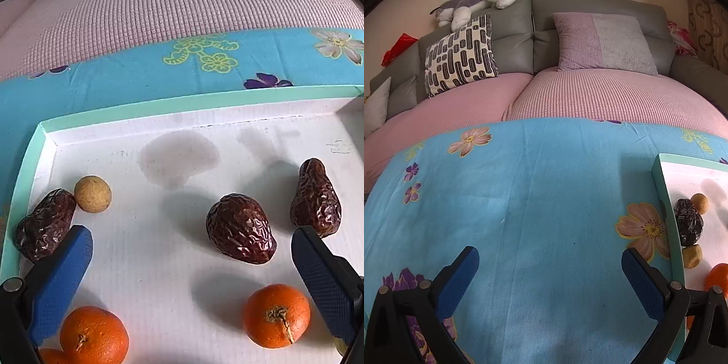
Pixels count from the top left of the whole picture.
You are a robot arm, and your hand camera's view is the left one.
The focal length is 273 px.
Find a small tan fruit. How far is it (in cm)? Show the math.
Pixel: (92, 194)
Edge pixels: (92, 175), (92, 214)
Span in the image = 214 - 175 = 39 px
Real span: about 2.5 cm
Depth = focal length * real span / span in the image = 273 * 2.5 / 39 = 17.5 cm
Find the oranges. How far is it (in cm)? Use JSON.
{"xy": [277, 315], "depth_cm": 10.8}
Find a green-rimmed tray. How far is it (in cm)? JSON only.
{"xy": [191, 104], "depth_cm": 20.3}
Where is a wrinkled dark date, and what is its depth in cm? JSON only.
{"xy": [240, 234], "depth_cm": 13.7}
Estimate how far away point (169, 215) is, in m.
0.176
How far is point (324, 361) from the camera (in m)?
0.111
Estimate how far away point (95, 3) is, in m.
0.385
